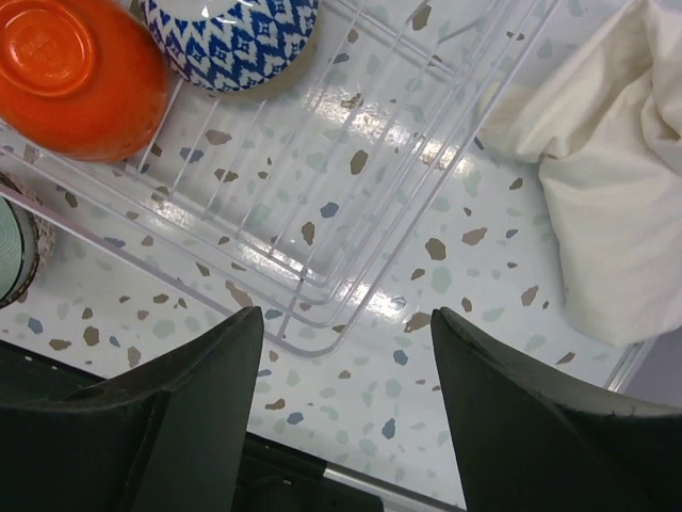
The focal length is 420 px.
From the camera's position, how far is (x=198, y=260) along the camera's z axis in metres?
0.357

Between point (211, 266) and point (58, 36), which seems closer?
point (58, 36)

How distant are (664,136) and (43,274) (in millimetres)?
481

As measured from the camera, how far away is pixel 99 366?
1.244 feet

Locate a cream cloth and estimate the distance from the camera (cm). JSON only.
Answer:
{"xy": [607, 192], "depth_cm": 29.7}

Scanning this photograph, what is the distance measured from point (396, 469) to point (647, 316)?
0.858 ft

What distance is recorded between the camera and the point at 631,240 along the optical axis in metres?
0.306

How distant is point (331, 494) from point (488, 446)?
1.195 ft

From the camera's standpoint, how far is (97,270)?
1.182 feet

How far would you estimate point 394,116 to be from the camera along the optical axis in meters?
0.336

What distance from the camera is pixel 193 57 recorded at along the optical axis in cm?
25.1

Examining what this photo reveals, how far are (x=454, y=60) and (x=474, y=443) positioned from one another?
1.016 ft

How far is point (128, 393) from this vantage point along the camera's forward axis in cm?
7.2

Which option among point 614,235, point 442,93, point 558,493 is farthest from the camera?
point 442,93

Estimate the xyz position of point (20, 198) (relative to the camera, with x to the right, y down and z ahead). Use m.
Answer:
(-0.222, -0.043, 0.280)

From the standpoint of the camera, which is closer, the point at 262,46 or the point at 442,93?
the point at 262,46

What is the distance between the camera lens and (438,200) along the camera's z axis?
0.351 m

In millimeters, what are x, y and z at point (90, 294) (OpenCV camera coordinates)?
(-228, 28, 365)
